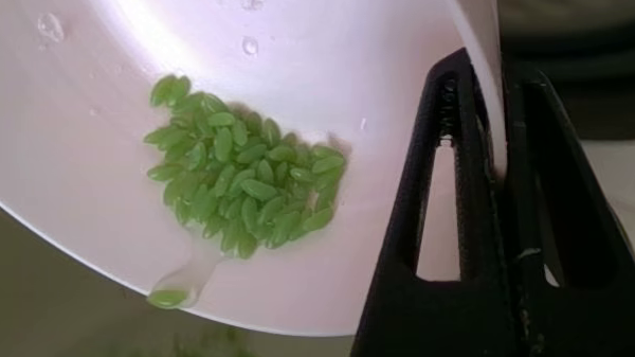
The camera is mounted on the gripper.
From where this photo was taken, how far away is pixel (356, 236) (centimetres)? 16.9 centimetres
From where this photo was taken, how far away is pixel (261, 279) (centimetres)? 17.2 centimetres
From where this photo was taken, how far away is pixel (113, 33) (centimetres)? 17.4 centimetres
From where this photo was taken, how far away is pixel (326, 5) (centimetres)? 15.6 centimetres
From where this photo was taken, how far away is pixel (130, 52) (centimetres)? 17.8 centimetres
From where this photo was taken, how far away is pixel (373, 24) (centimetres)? 15.4 centimetres
